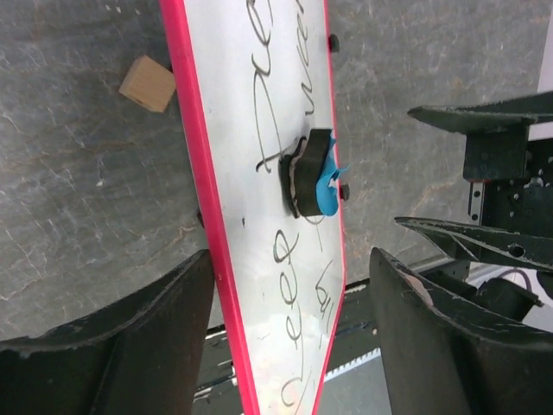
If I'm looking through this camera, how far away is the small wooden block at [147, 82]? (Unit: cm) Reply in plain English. From where the picture was taken, the small wooden block at [147, 82] is about 28.0 cm away.
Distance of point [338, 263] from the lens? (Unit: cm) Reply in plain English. The range from the camera to point [338, 263] is 40.3 cm.
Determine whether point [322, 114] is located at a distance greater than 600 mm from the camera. No.
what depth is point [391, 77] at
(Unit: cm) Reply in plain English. The distance between the lens and point [391, 77] is 45.0 cm.
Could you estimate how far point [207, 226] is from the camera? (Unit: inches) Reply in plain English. The z-distance from the camera to point [207, 226] is 5.6 in.
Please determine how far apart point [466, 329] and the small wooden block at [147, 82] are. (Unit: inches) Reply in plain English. The small wooden block at [147, 82] lies at a distance from point [466, 329] of about 10.7 in.
